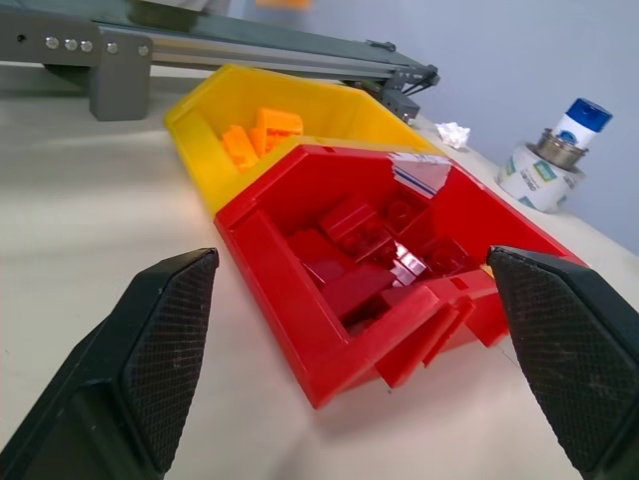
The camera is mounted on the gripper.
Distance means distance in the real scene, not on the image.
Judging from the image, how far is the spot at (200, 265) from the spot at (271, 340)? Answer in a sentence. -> The distance from the spot at (200, 265) to the spot at (271, 340) is 0.122 metres.
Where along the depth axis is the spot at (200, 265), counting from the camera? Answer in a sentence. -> The depth of the spot at (200, 265) is 0.091 metres.
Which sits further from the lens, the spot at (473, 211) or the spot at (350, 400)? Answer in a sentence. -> Of the pair the spot at (350, 400) and the spot at (473, 211), the one farther out is the spot at (473, 211).
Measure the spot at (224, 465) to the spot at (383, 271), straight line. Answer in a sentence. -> Measured in 3D, the distance from the spot at (224, 465) to the spot at (383, 271) is 0.133 metres.
